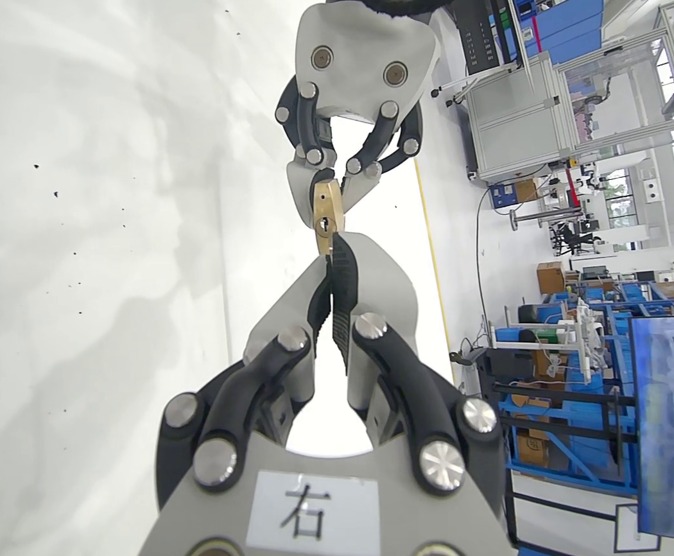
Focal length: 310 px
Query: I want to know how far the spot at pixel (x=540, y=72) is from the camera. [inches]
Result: 100.1 in
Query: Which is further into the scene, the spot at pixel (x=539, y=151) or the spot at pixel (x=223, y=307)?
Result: the spot at pixel (x=539, y=151)
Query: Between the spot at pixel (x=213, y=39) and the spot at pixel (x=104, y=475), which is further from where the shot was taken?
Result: the spot at pixel (x=213, y=39)
